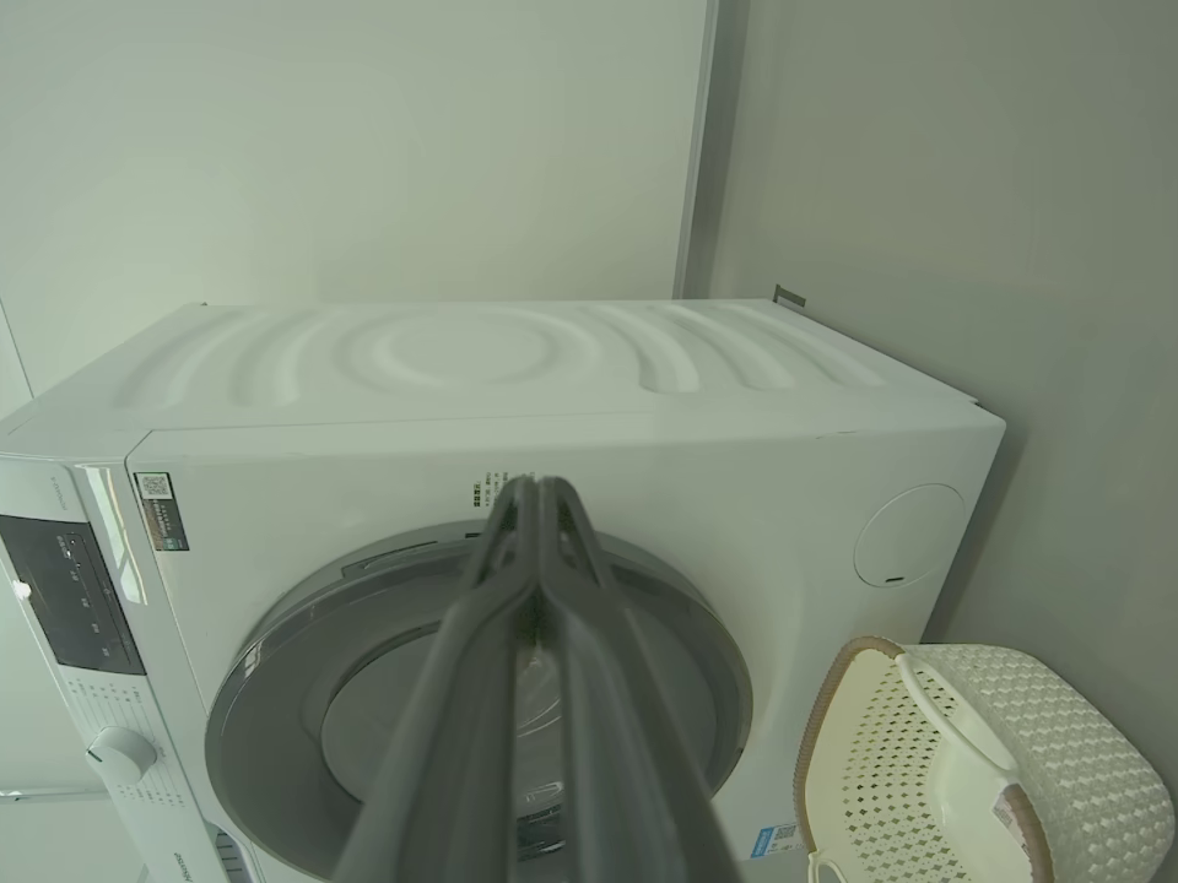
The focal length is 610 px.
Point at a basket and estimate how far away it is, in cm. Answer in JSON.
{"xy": [955, 798], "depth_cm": 49.4}
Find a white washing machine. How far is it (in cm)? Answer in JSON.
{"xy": [236, 492], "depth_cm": 39.0}
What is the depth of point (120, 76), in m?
0.840
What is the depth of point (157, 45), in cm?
83.3
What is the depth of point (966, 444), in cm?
44.7
